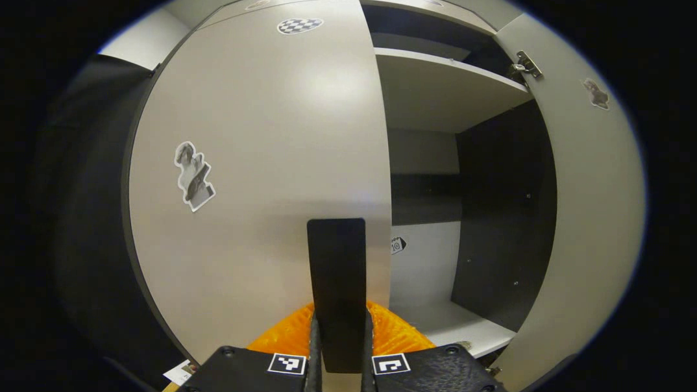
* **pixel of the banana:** not in view
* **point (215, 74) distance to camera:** 147 millimeters
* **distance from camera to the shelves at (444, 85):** 232 millimeters
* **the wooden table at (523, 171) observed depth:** wooden table not visible
